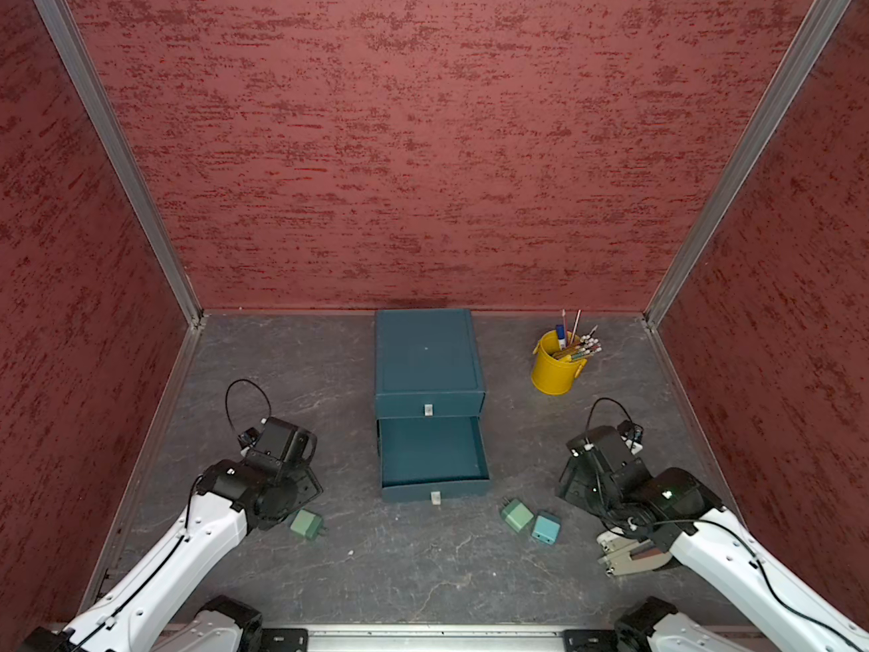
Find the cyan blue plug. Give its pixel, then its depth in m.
(546, 529), 0.867 m
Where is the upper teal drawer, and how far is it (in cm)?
(401, 404), 82.8 cm
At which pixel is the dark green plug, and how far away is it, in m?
(306, 523), 0.868 m
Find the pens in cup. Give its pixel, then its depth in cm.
(579, 345), 95.1 cm
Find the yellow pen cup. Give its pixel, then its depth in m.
(553, 376), 1.039 m
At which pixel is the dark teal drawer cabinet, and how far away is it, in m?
(434, 408), 0.831 m
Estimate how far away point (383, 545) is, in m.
0.868
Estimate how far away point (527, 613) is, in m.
0.801
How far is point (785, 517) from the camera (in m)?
0.851
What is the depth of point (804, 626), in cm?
42.9
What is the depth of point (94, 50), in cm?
80.3
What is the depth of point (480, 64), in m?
0.814
